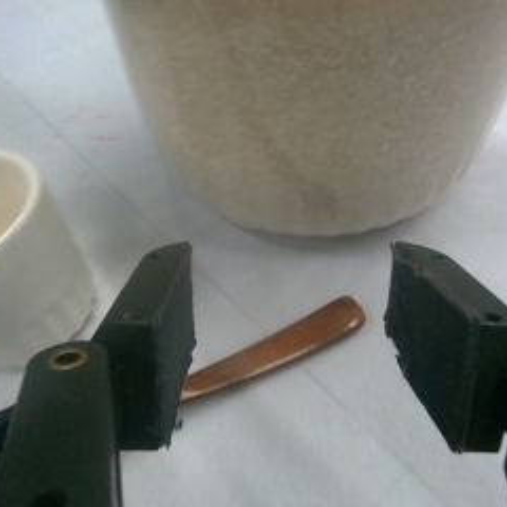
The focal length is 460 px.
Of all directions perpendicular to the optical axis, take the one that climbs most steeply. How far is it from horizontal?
39 deg
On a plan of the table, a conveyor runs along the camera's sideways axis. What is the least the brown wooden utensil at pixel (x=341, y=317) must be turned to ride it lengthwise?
28 deg
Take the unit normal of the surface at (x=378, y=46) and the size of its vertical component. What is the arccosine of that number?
87 deg
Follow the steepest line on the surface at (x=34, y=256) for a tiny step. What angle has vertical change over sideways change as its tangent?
88 deg
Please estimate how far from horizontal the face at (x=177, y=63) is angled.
89 deg
